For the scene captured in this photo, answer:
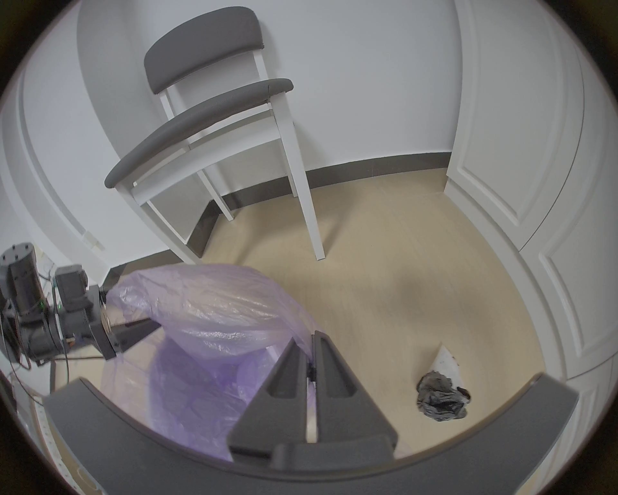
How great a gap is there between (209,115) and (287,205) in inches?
21.74

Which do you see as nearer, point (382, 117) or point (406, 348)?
point (406, 348)

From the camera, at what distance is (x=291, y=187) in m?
0.749

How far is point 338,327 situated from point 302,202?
29.7 centimetres

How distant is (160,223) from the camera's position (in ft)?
0.967

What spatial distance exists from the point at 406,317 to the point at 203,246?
0.775m

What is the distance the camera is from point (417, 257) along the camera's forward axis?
434mm

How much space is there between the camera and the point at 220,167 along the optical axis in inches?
24.93

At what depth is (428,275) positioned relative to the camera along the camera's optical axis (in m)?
0.394

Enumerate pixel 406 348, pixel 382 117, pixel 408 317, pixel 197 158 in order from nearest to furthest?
pixel 197 158 → pixel 406 348 → pixel 408 317 → pixel 382 117

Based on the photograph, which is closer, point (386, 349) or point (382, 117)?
point (386, 349)

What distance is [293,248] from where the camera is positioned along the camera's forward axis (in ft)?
1.815

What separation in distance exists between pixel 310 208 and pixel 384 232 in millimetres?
297

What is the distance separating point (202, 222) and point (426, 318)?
879mm

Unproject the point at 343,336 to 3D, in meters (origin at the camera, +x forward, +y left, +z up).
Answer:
(0.354, -0.082, -0.204)

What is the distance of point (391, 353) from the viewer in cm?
30.4

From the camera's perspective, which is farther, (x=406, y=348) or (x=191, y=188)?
(x=191, y=188)

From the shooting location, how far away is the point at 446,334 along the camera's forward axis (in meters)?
0.290

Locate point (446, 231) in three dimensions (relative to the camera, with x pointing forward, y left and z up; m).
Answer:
(0.464, -0.470, 0.055)

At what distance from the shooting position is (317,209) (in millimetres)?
663

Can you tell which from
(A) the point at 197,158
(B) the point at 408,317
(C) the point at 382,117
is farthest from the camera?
(C) the point at 382,117

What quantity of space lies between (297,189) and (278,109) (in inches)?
6.04

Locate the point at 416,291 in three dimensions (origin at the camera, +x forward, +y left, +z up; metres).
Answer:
(0.376, -0.279, -0.112)
